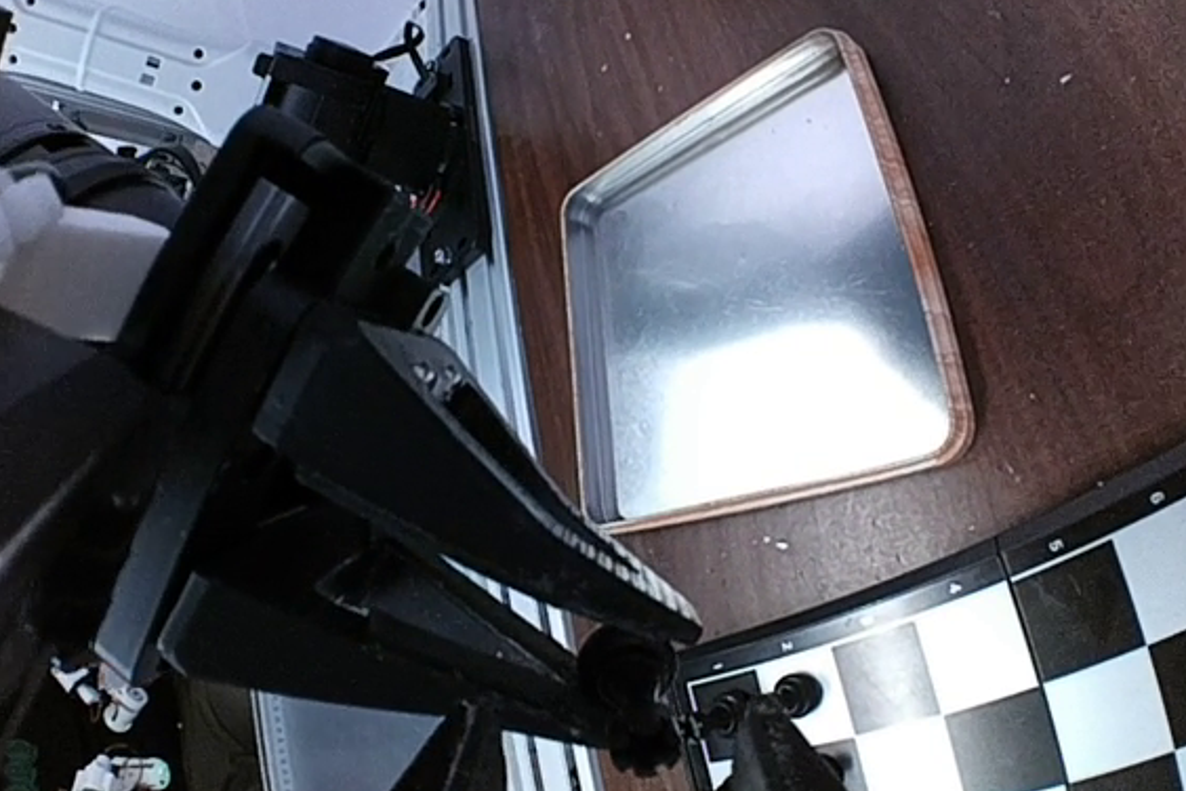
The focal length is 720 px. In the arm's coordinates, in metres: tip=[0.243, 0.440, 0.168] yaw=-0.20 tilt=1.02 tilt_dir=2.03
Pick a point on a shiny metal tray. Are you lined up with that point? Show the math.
Shiny metal tray: at (764, 341)
Going straight down, the gripper lands at: (655, 720)
Gap right in the image ≈ -0.066 m, after correcting for the viewing angle (in raw pixels, the point is right of the landing spot)
Gap up in the image ≈ 0.108 m
Image right, in the arm's axes = (cos(yaw), sin(yaw)) = (cos(-0.20), sin(-0.20)) = (0.980, -0.199)
Image up, in the arm's axes = (-sin(yaw), cos(yaw)) = (0.199, 0.980)
Move = gap right × image right + gap up × image up = -0.066 × (0.980, -0.199) + 0.108 × (0.199, 0.980) = (-0.043, 0.119) m
New position = tip + move = (0.243, 0.440) + (-0.043, 0.119) = (0.200, 0.559) m
Distance to move = √((-0.043)² + 0.119²) = 0.127 m
Lined up (within 0.02 m)? 0.127 ≥ 0.02, so no
